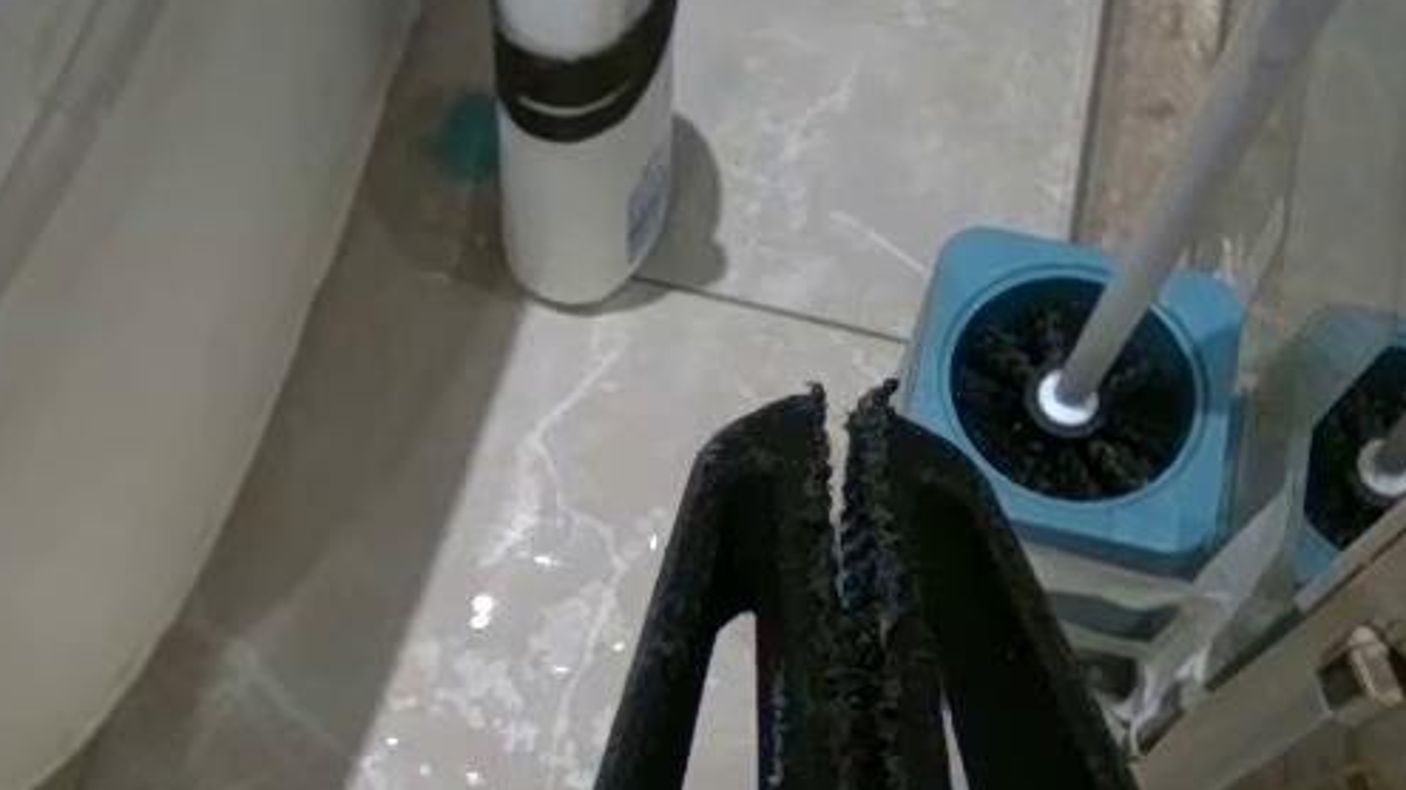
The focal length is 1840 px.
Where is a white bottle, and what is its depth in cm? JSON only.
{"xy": [583, 66], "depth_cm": 58.2}
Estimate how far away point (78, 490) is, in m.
0.580
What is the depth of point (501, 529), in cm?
69.6
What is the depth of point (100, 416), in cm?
58.4
